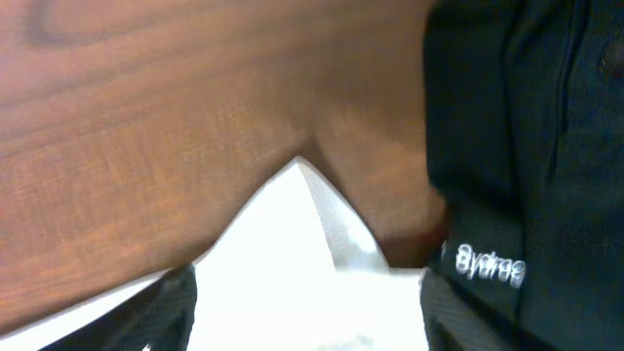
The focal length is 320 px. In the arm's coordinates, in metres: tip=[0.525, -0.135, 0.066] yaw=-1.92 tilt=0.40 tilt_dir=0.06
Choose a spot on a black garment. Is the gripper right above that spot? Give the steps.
Black garment: pixel (525, 55)
Going straight down, the gripper lands at: (332, 233)
Offset right in the picture ≈ 0.081 m
Offset up in the picture ≈ 0.083 m
Picture right, in the arm's axes = (cos(yaw), sin(yaw)) = (cos(-1.92), sin(-1.92)) = (-0.342, -0.940)
Picture up, in the arm's axes = (-sin(yaw), cos(yaw)) = (0.940, -0.342)
Move = offset right × picture right + offset up × picture up = 0.081 × (-0.342, -0.940) + 0.083 × (0.940, -0.342) = (0.050, -0.105) m
New position = tip + move = (0.525, -0.135) + (0.050, -0.105) = (0.575, -0.240) m
Length of the move = √(0.050² + (-0.105)²) = 0.116 m
Lined up (within 0.02 m)? 0.116 ≥ 0.02, so no
